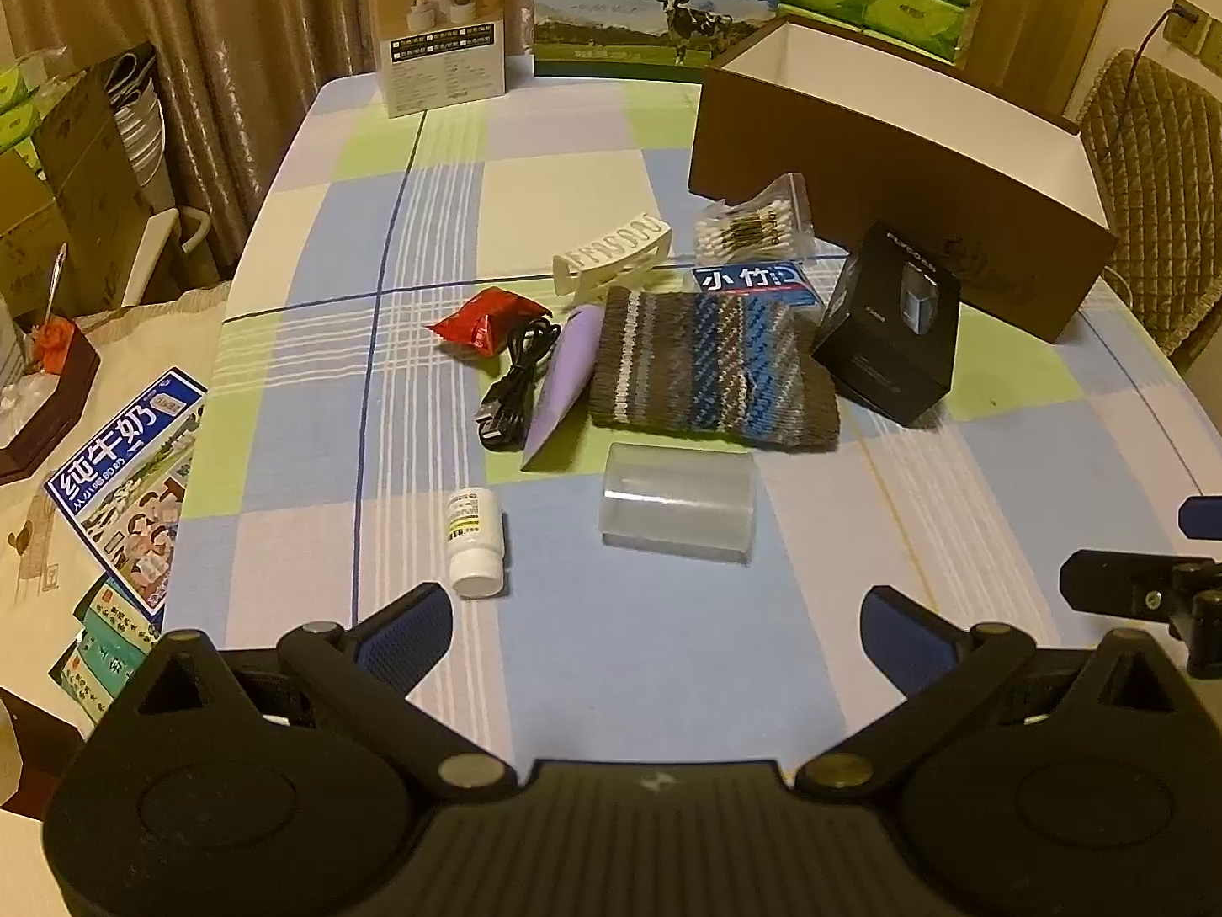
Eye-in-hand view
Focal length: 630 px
Question: If the image were wrongly displayed as its mirror image, which way would one look from the striped knit pouch at pixel (731, 365) to find the white pill bottle at pixel (474, 535), left or right?
Answer: Right

Question: From the camera's view, a person staring at the striped knit pouch at pixel (731, 365) hears 'look at the red packet at pixel (484, 322)'. Which way do they turn, right or left?
Answer: Left

